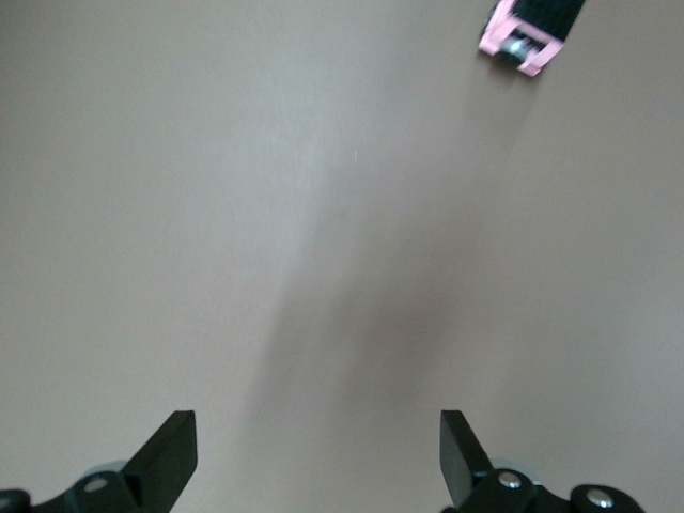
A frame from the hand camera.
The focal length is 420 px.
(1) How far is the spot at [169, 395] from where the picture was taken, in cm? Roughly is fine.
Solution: 30
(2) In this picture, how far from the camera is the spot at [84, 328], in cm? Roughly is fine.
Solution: 30
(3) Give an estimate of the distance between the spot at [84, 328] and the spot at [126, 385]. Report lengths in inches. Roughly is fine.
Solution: 2
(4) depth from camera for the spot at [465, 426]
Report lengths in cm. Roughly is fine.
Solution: 13
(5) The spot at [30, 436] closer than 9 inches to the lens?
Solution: no
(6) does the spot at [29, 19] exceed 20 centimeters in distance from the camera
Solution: yes
